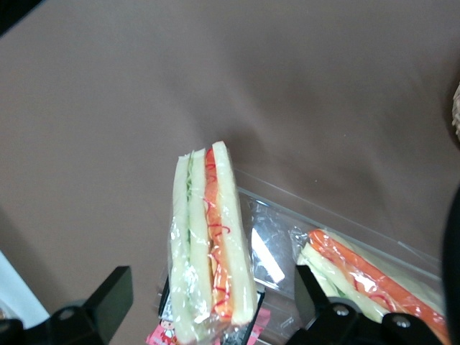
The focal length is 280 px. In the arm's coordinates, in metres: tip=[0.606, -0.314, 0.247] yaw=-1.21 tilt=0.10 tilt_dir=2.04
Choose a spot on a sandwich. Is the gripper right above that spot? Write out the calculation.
Sandwich: at (209, 244)
Spot straight below the gripper: (224, 244)
Gap right in the picture: about -0.010 m
Gap up in the picture: about -0.002 m
Picture right, in the arm's axes = (cos(yaw), sin(yaw)) = (cos(-1.21), sin(-1.21)) = (0.353, -0.936)
Picture up, in the arm's axes = (-sin(yaw), cos(yaw)) = (0.936, 0.353)
Move = gap right * picture right + gap up * picture up = -0.010 * (0.353, -0.936) + (-0.002) * (0.936, 0.353) = (-0.005, 0.009) m
Target = tip + move = (0.606, -0.314) + (-0.005, 0.009) = (0.601, -0.305) m
Length of the move = sqrt((-0.005)^2 + 0.009^2) = 0.010 m
Lined up (within 0.02 m)? 0.010 < 0.02, so yes
